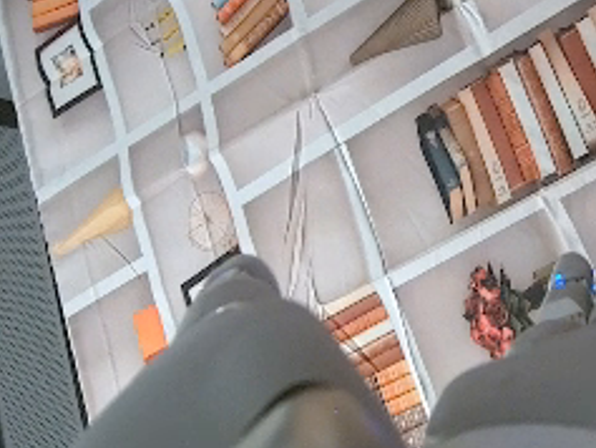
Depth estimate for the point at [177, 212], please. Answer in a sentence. The distance between the lens and the point at [177, 212] is 78.5 cm.
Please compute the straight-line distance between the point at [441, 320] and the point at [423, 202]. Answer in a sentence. The segment joining the point at [441, 320] and the point at [423, 202] has a length of 11.7 cm.
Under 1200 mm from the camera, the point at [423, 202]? yes
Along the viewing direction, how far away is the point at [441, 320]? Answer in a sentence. The point at [441, 320] appears at a camera distance of 57.8 cm.
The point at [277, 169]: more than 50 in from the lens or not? no
